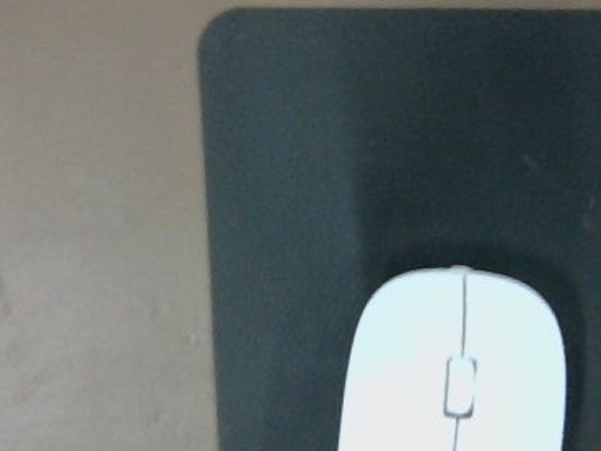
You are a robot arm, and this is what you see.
For this image, determine the depth of the spot at pixel (364, 105).
A: 0.27 meters
B: 0.13 meters
C: 0.40 meters
D: 0.19 meters
D: 0.19 meters
For this image, determine the depth of the spot at pixel (473, 360).
A: 0.18 meters
B: 0.10 meters
C: 0.06 meters
D: 0.33 meters
A: 0.18 meters
For this image, determine the depth of the spot at pixel (280, 33).
A: 0.19 meters
B: 0.62 meters
C: 0.34 meters
D: 0.10 meters
A: 0.19 meters
For this image, determine the depth of the spot at pixel (188, 88).
A: 0.19 meters
B: 0.28 meters
C: 0.41 meters
D: 0.13 meters
A: 0.19 meters
For this image, determine the depth of the spot at pixel (28, 18).
A: 0.19 meters
B: 0.06 meters
C: 0.10 meters
A: 0.19 meters
For this image, determine the depth of the spot at pixel (512, 355).
A: 0.12 meters
B: 0.18 meters
B: 0.18 meters
